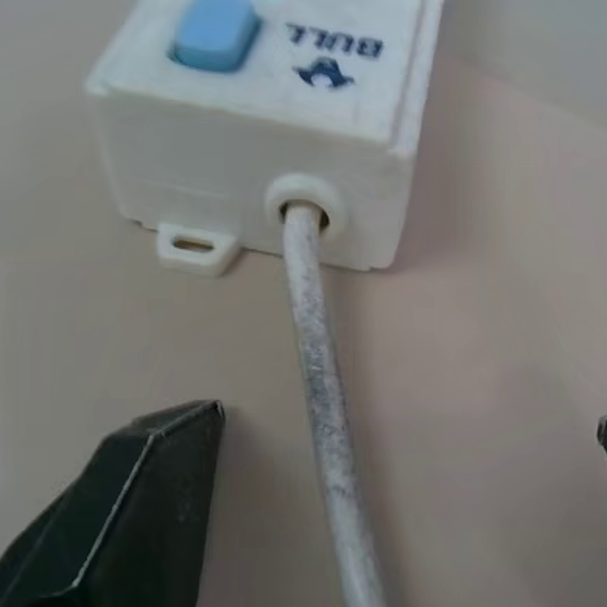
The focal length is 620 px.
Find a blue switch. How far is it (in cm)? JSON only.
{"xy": [215, 35], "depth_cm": 10.2}
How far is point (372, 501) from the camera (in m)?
0.10
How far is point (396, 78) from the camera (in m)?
0.11
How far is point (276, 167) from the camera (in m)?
0.10
